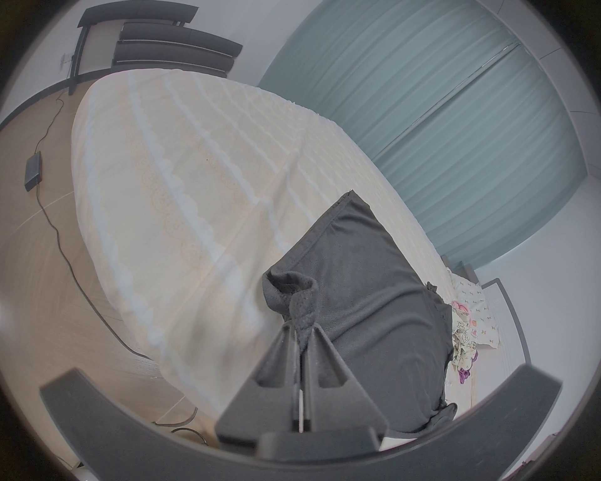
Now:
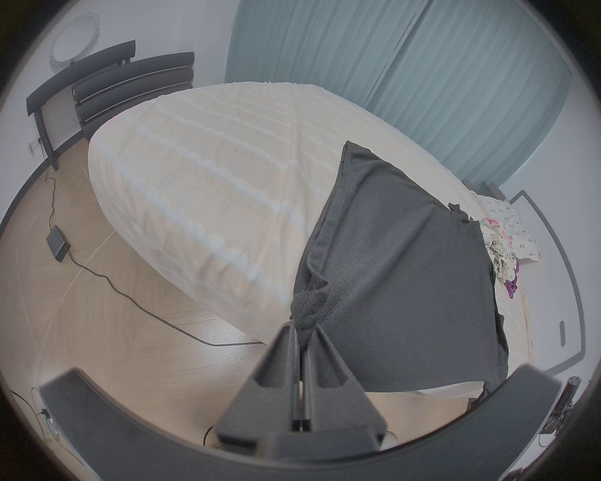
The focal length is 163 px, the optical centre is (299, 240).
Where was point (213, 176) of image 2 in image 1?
[161, 185]
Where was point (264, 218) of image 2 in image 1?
[192, 268]
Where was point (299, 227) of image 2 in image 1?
[233, 295]
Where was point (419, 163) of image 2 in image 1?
[408, 232]
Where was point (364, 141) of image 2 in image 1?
[362, 195]
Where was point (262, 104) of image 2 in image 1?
[273, 120]
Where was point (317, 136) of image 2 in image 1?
[314, 175]
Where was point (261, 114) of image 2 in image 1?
[265, 129]
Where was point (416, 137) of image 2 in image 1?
[411, 203]
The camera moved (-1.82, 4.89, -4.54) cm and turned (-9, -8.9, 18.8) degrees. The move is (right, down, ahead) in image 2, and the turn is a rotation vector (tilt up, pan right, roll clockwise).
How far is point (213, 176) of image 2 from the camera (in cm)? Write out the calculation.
Match in image 1: (161, 185)
Lens distortion: too large to triangulate
Depth ≈ 17.9 cm
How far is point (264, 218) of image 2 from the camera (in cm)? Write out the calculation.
Match in image 1: (192, 268)
Lens distortion: too large to triangulate
Depth ≈ 17.1 cm
